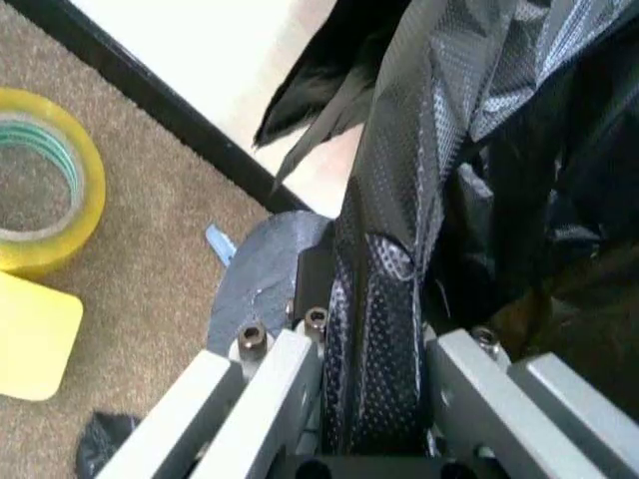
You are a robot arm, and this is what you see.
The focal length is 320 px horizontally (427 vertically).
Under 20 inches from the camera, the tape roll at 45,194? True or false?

True.

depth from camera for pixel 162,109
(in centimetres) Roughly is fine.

40 centimetres.

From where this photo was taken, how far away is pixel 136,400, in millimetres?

346 millimetres.

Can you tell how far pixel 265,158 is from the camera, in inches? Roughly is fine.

18 inches.

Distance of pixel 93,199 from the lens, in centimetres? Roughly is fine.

32 centimetres.

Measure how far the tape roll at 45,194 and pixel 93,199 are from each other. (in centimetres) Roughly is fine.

6 centimetres.

